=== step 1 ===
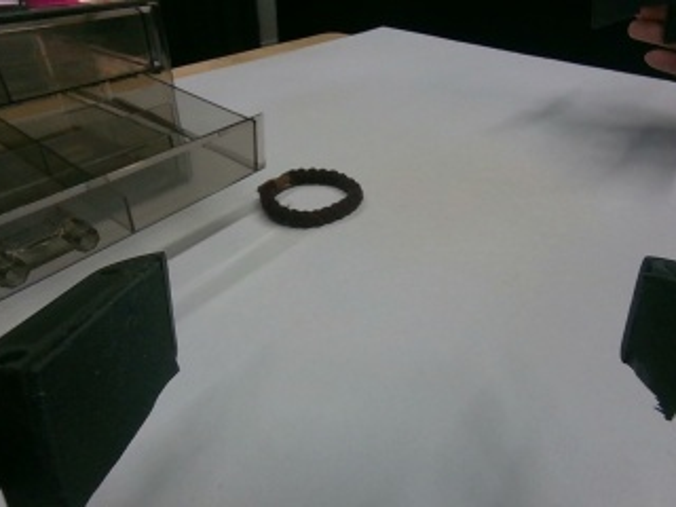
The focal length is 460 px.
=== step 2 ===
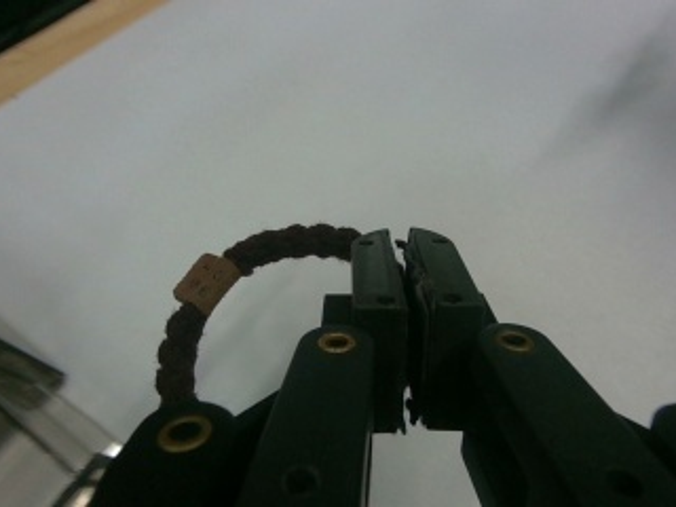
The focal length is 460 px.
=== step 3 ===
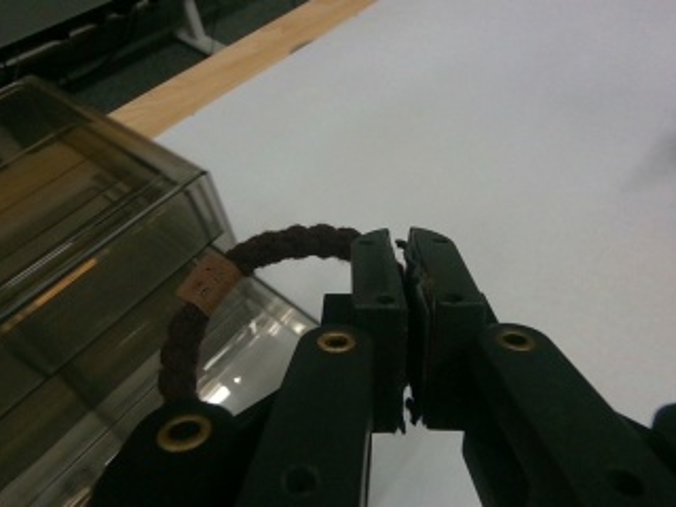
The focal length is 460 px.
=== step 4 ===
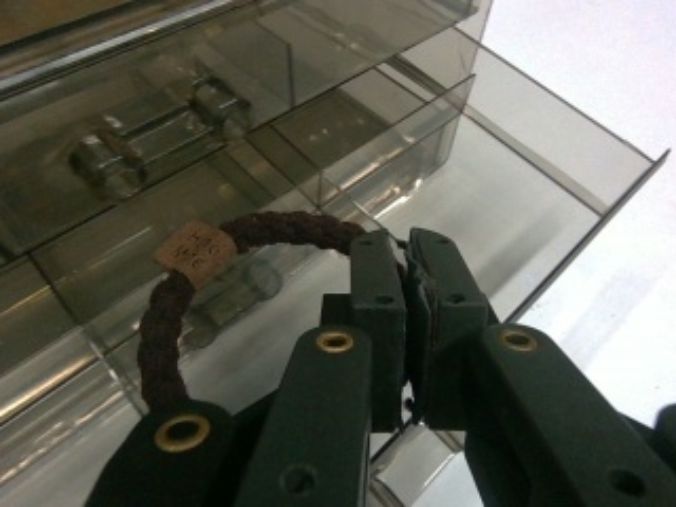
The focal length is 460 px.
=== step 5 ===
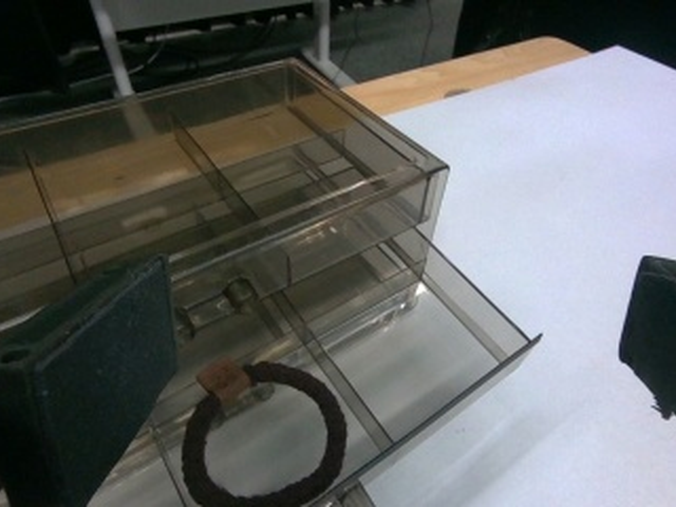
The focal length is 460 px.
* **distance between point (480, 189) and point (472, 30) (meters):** 1.224
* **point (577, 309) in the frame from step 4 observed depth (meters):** 0.172
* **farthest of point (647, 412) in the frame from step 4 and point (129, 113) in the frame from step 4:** point (647, 412) in the frame from step 4
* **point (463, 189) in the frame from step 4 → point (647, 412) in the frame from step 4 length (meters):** 0.110
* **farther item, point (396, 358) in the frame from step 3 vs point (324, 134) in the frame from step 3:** point (324, 134) in the frame from step 3
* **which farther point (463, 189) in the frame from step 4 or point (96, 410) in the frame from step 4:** point (463, 189) in the frame from step 4
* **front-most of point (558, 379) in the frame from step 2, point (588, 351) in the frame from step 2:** point (558, 379) in the frame from step 2
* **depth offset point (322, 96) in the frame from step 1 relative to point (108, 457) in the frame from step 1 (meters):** 0.370
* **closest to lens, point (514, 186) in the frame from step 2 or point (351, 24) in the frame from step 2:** point (514, 186) in the frame from step 2
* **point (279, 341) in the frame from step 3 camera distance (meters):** 0.238
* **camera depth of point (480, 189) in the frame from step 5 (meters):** 0.360
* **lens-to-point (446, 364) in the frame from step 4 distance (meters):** 0.078
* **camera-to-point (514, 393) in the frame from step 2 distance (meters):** 0.061
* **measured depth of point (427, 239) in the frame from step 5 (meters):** 0.227
